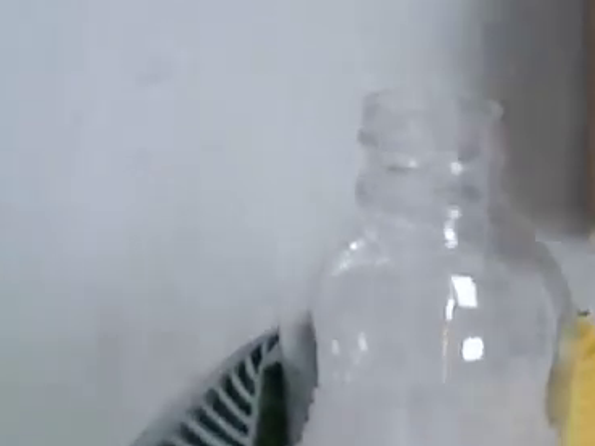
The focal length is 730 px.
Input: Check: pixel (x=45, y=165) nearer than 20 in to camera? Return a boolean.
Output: true
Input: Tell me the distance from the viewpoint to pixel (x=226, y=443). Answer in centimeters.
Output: roughly 12.2 cm
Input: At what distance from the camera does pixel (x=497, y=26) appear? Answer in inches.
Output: roughly 9.2 in
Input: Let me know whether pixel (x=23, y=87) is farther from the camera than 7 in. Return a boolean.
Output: true
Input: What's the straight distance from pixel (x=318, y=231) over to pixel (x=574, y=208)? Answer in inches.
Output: roughly 3.2 in
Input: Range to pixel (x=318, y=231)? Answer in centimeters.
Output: roughly 23.2 cm
